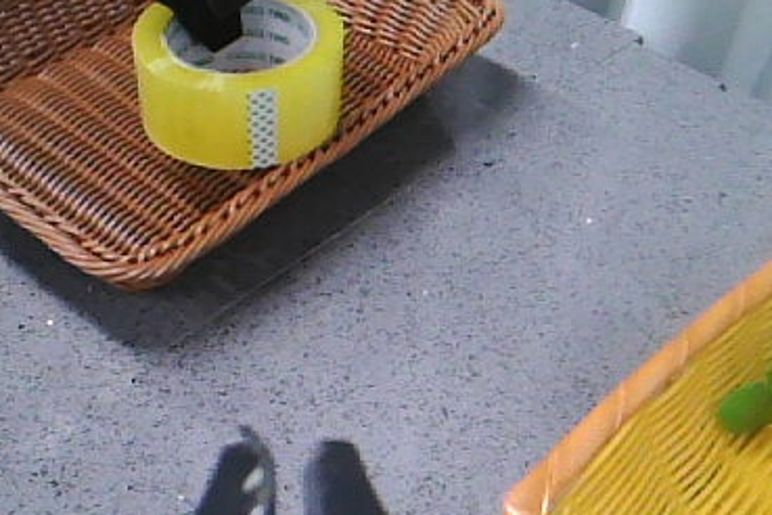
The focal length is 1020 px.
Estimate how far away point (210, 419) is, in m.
0.485
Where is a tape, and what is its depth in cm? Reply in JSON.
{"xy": [254, 103], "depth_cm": 52.1}
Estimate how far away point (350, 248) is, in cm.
57.2
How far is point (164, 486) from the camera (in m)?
0.458
